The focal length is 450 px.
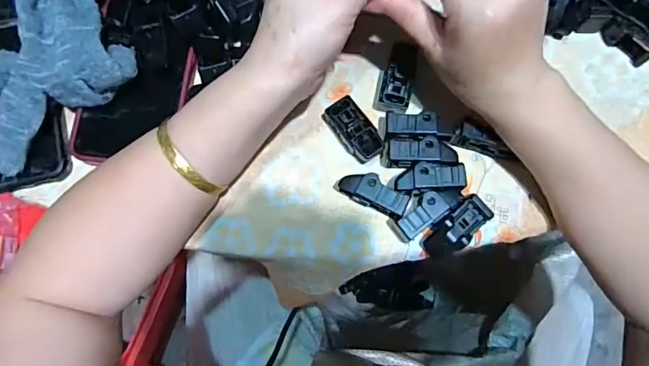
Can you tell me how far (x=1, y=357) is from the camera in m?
0.253

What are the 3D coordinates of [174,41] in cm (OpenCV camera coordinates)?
(-11.1, -10.5, 33.5)

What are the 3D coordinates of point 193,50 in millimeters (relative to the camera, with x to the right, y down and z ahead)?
(-98, -98, 338)

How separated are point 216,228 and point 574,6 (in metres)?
0.310

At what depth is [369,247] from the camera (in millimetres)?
318

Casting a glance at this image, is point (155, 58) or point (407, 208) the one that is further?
point (155, 58)

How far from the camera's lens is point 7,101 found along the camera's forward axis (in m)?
0.310

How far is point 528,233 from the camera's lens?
1.058 feet

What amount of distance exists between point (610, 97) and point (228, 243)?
1.006 ft

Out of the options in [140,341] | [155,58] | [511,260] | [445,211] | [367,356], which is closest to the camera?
[445,211]

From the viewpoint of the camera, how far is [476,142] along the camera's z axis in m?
0.319

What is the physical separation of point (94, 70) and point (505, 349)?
0.502m

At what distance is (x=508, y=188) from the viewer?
0.328 meters

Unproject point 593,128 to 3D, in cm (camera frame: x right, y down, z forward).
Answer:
(17.1, -3.5, 28.8)

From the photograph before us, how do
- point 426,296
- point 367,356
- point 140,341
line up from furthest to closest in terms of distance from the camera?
point 426,296
point 140,341
point 367,356

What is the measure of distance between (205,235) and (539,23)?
252 millimetres

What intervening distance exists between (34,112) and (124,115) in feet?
0.187

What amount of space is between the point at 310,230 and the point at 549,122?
0.171m

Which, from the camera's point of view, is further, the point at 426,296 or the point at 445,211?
the point at 426,296

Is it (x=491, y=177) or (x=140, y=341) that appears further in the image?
(x=140, y=341)

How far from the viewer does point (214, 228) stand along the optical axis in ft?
1.055

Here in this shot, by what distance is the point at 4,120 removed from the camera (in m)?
0.311

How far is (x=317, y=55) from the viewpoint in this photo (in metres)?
0.253
